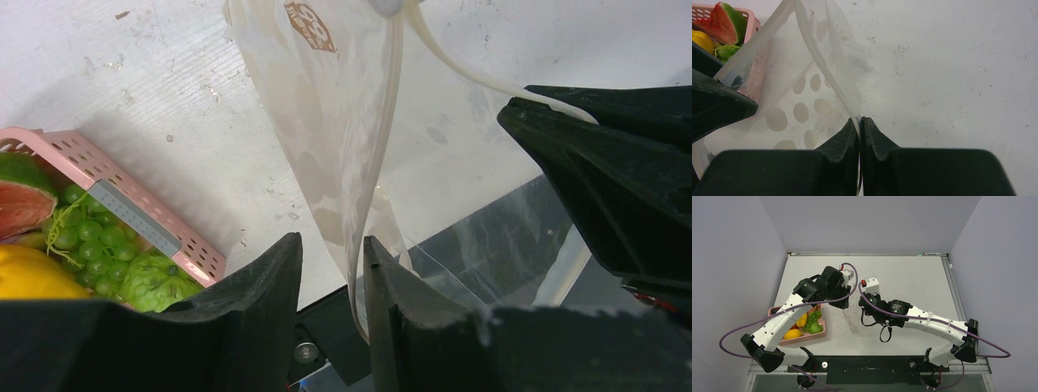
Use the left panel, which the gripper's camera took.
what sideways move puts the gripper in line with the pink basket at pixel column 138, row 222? left: 15.9 centimetres
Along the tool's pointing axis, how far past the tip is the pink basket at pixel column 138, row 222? approximately 7.9 centimetres
